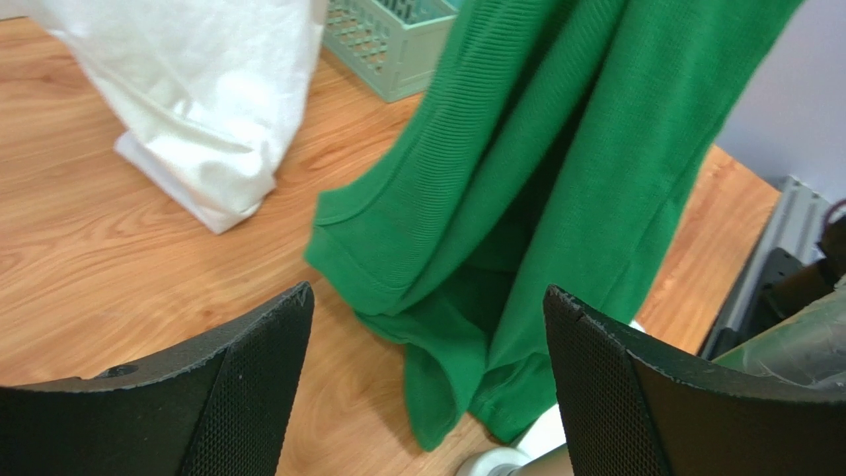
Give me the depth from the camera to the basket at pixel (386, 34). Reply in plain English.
42.8cm from the camera.
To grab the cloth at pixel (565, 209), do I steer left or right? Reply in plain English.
Right!
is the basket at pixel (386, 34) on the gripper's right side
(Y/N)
N
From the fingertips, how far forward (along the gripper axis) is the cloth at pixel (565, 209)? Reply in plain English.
Approximately 3.9cm.
